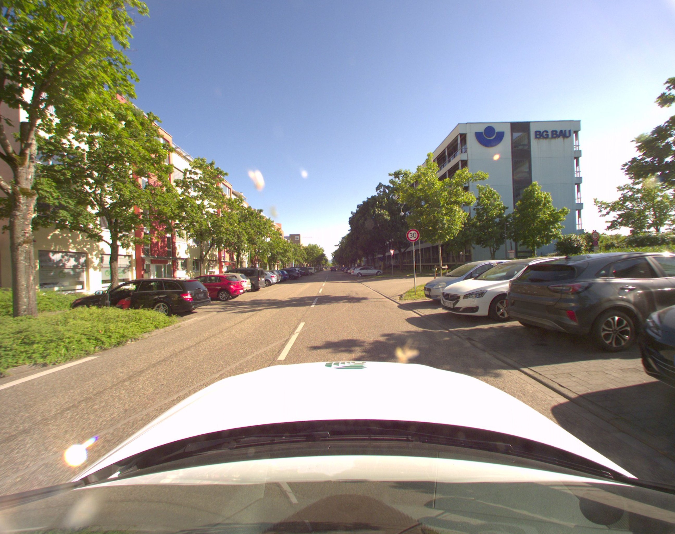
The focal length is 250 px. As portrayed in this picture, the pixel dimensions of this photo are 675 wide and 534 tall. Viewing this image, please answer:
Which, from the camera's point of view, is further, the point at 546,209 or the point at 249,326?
the point at 546,209

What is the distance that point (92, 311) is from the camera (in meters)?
7.32

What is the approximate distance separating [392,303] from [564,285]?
263 inches

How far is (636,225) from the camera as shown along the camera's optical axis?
16.8 metres

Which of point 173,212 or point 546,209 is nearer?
point 173,212

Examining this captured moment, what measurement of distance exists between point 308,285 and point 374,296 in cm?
1129

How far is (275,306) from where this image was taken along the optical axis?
1093 centimetres

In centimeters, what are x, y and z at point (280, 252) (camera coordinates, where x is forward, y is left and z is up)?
(5177, 1263, 274)

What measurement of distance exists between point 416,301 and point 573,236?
2881 centimetres

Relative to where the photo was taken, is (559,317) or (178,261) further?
(178,261)

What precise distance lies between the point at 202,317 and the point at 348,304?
18.2 feet

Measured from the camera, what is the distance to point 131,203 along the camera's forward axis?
45.2ft

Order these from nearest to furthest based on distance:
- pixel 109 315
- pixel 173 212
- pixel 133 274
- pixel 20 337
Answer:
pixel 20 337 < pixel 109 315 < pixel 173 212 < pixel 133 274

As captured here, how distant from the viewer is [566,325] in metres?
4.15

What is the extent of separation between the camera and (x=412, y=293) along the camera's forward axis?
12.2 m

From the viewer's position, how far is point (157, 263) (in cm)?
2420

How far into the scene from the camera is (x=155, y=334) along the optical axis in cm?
695

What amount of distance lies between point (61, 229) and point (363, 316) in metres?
20.8

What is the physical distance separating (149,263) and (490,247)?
34.9 meters

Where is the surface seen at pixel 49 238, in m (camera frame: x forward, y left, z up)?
(15.48, 17.91, 1.64)

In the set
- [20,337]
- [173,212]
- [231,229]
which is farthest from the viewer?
[231,229]

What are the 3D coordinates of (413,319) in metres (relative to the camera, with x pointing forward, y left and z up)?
(7.42, -2.11, -1.55)

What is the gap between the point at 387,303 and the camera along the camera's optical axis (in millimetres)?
10654
